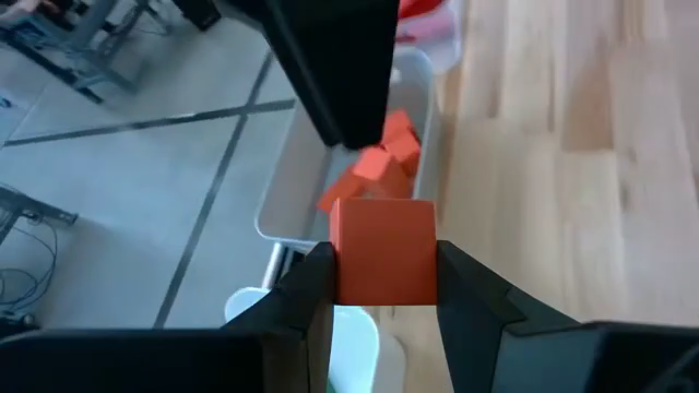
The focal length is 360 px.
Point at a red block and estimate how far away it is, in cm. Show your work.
Pixel: (377, 168)
Opposite edges: (369, 190), (397, 162)
Span in pixels = sqrt((397 - 369)^2 + (190 - 162)^2) = 40 px
True span: about 3.5 cm
Depth = focal length * true span / span in pixels = 360 * 3.5 / 40 = 31.5 cm
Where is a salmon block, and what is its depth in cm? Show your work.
Pixel: (382, 228)
Opposite edges: (383, 199), (383, 305)
Span in pixels = 305 - 199 = 106 px
True span: about 2.9 cm
Depth = focal length * true span / span in pixels = 360 * 2.9 / 106 = 9.8 cm
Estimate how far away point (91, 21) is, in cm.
252.3
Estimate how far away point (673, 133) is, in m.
0.27
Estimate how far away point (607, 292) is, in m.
0.24
